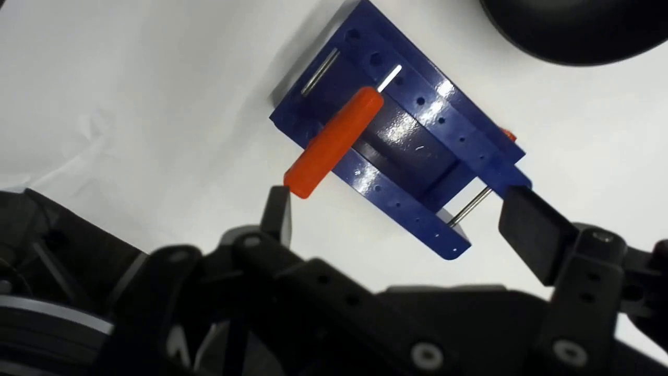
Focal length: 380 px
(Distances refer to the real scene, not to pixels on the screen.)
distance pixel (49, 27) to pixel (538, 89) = 44.9 centimetres.
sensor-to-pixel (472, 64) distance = 35.2 centimetres.
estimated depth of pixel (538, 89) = 35.8 centimetres.
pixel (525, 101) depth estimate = 36.2 centimetres.
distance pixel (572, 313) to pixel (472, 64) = 31.8 centimetres.
